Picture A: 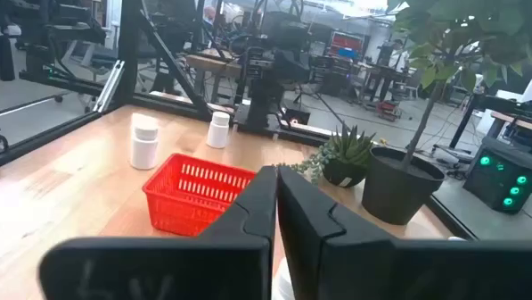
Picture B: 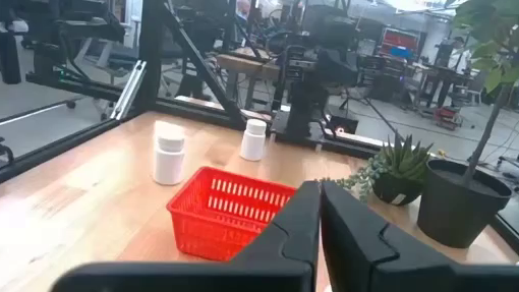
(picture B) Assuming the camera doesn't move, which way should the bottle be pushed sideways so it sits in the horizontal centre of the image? right
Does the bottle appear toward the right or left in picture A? left
